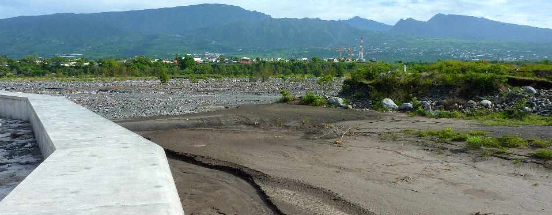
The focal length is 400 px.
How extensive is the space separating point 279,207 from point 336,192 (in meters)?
1.28

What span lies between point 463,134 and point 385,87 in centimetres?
1266

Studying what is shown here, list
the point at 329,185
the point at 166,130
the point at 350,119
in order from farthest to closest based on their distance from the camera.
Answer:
the point at 350,119
the point at 166,130
the point at 329,185

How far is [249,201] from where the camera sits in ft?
20.2

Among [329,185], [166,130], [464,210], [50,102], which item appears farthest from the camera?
[166,130]

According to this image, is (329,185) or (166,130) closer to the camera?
(329,185)

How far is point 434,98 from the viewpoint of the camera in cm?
2231

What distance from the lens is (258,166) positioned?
27.5 feet

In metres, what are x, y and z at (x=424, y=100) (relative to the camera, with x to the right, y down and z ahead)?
(8.32, -0.39, 22.21)

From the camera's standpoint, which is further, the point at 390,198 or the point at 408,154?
the point at 408,154

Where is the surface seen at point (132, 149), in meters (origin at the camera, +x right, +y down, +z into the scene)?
(-1.67, 0.48, 4.62)

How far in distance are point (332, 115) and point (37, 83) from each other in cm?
4453

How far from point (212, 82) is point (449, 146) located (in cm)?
4489

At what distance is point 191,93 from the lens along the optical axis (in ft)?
117

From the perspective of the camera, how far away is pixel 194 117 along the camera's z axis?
1648 cm

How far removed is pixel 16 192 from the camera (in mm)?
2972

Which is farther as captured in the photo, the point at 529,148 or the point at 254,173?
the point at 529,148

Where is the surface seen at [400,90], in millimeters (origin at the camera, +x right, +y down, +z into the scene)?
(7417, -1033, 23754)

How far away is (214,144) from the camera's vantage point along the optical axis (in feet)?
36.4

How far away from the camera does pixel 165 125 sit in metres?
14.5

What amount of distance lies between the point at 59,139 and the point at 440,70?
2444 centimetres

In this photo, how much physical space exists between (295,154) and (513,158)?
16.7 feet

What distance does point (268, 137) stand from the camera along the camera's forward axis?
1260 cm
